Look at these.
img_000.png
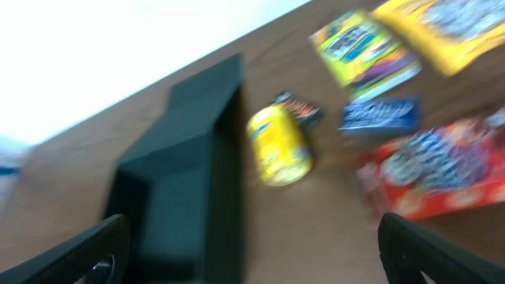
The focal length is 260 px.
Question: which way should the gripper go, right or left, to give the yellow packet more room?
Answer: Left

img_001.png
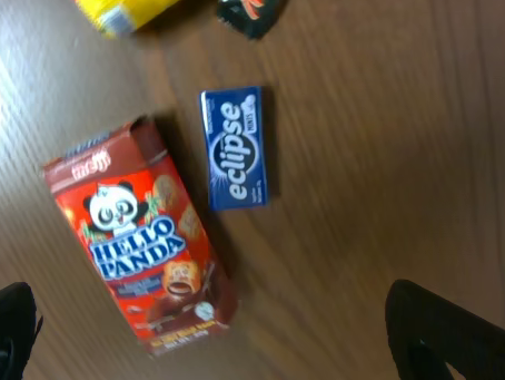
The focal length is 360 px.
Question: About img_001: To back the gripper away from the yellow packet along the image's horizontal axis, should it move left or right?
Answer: Right

